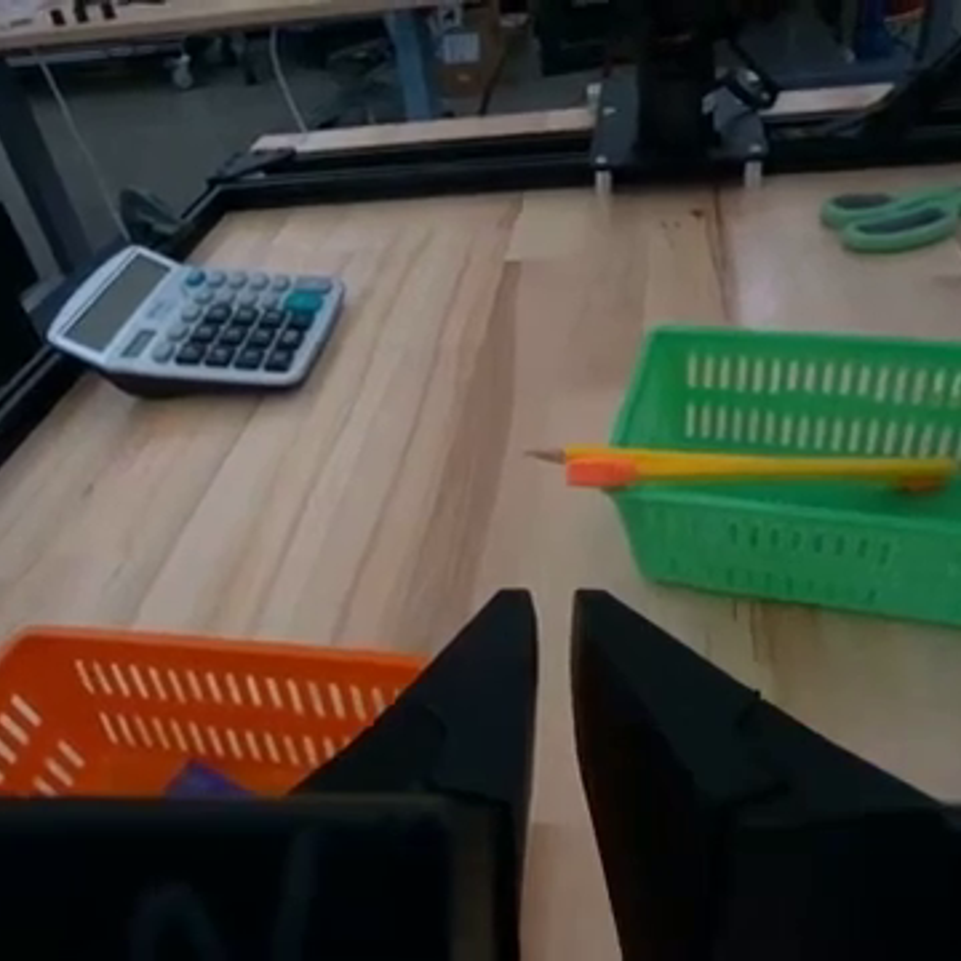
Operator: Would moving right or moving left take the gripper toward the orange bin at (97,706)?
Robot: left
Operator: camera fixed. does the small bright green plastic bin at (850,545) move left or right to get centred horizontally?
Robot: left
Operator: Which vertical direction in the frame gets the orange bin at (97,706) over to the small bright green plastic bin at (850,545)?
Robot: up
